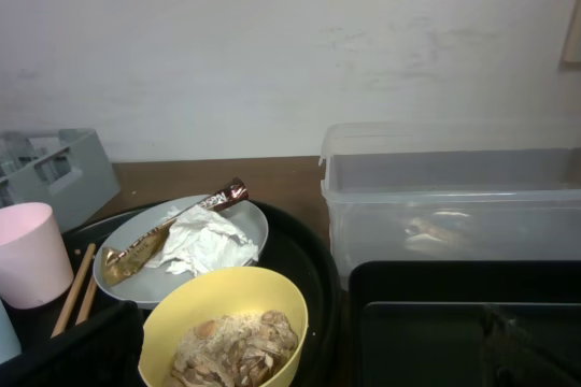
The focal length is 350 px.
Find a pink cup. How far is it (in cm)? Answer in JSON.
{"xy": [14, 243], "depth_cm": 29.8}
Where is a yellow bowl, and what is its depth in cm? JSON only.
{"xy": [235, 290], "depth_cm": 29.5}
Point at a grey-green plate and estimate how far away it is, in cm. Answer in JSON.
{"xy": [149, 286], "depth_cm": 35.4}
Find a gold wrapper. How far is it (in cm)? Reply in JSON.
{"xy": [124, 262], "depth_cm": 35.7}
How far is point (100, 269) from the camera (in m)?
0.355
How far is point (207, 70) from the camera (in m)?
0.573
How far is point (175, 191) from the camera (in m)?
0.547
